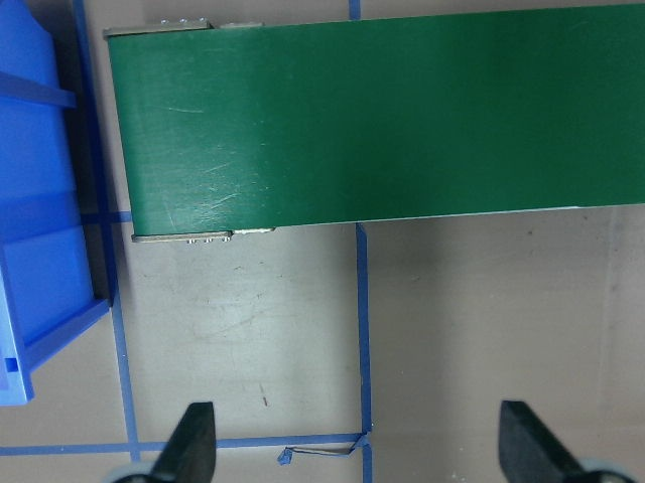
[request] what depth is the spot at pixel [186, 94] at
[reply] approx. 36.2 cm
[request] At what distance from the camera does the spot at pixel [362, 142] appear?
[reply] approx. 37.0 cm
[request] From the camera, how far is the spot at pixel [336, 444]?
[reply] approx. 48.8 cm
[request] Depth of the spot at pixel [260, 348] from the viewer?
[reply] approx. 47.1 cm
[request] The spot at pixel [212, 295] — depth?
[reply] approx. 46.0 cm
